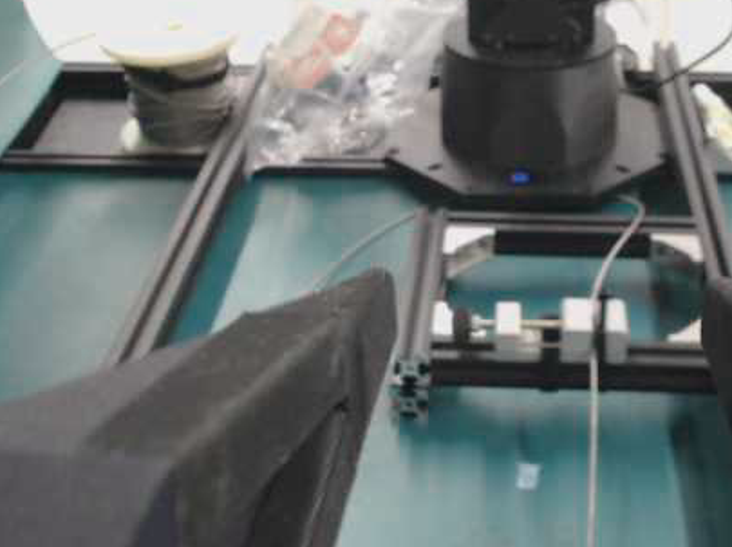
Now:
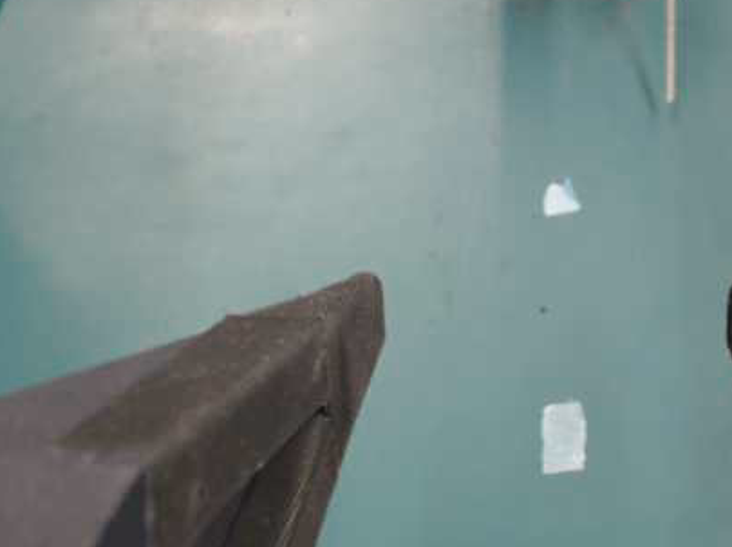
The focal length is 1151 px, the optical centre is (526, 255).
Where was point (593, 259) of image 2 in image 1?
out of view
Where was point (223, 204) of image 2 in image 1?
out of view
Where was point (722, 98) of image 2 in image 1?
out of view
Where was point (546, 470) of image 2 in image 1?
out of view
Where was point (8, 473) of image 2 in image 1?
on the gripper
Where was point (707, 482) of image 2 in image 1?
out of view
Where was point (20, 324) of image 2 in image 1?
out of view
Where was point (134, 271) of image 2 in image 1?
out of view
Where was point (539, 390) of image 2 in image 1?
out of view
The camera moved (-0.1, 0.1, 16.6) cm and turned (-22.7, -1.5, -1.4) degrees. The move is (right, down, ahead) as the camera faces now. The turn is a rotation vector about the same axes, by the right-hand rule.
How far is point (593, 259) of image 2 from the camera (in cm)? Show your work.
Same point in image 1: out of view, so can't triangulate
Estimated depth ≈ 30.1 cm
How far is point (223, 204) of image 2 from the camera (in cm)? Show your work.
Same point in image 1: out of view, so can't triangulate
Estimated depth ≈ 30.9 cm
